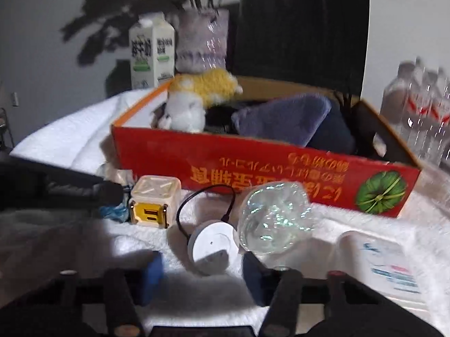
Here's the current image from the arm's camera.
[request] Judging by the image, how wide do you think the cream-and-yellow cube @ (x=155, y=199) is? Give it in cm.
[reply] about 4.4 cm
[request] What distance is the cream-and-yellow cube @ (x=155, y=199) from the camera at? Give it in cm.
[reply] about 21.4 cm
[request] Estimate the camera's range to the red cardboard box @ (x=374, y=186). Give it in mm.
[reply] about 206 mm
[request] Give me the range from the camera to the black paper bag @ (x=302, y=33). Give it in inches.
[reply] about 14.5 in
